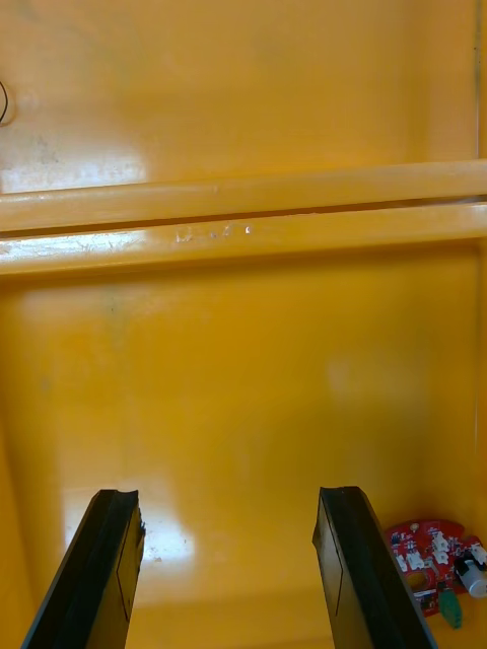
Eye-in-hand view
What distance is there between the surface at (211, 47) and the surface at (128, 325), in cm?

roughly 16 centimeters

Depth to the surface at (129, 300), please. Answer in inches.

It's roughly 9 inches from the lens.

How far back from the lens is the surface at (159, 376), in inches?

It's 10 inches away.

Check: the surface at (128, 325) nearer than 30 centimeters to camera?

Yes.

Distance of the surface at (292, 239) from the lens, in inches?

Its depth is about 7 inches.

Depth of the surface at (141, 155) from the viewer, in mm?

Close to 222 millimeters.

